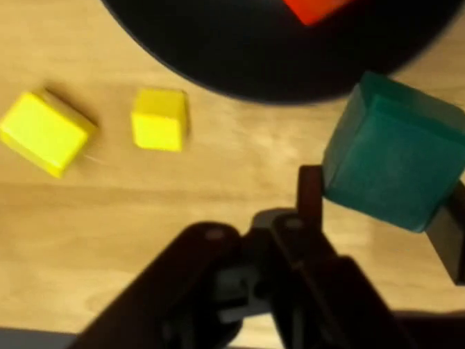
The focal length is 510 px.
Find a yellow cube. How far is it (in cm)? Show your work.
Pixel: (45, 129)
Edge pixels: (24, 157), (64, 102)
Size in pixels = sqrt((64 - 24)^2 + (157 - 102)^2) = 68 px
Real size: about 3.9 cm
Depth = focal length * real size / size in pixels = 510 * 3.9 / 68 = 29.2 cm
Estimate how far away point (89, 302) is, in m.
0.409
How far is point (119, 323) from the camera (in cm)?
9.0
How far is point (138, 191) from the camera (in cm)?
34.8
